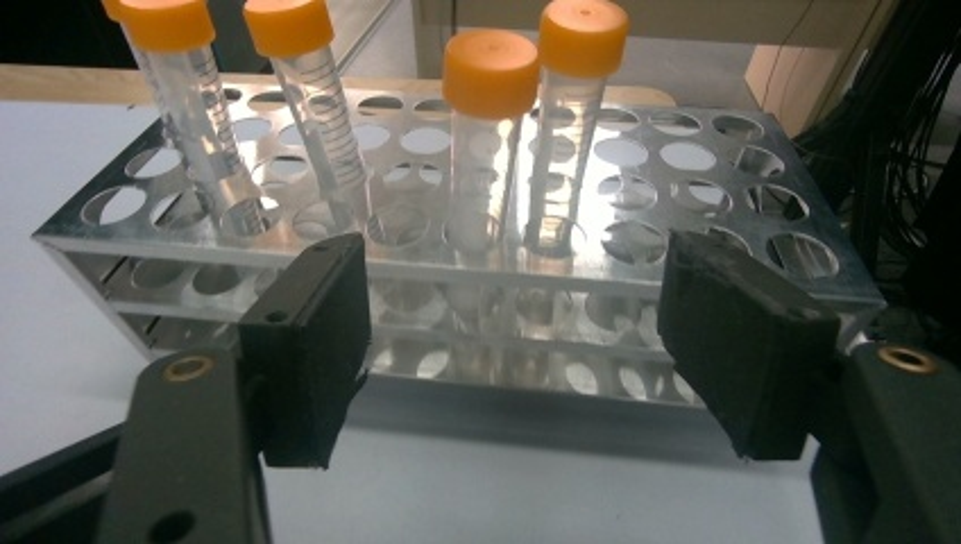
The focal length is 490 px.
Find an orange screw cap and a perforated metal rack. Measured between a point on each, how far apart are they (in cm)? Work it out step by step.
Orange screw cap: at (581, 23), depth ≈ 11.4 cm
Perforated metal rack: at (511, 318), depth ≈ 15.6 cm
Offset across the image ≈ 7.4 cm
Depth offset = 15.6 − 11.4 = 4.2 cm
Distance = √(offset across the image² + depth offset²) = √(7.4² + 4.2²) = 8.5 cm
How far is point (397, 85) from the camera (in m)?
0.42
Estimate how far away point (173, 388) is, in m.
0.07
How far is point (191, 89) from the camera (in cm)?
14.4
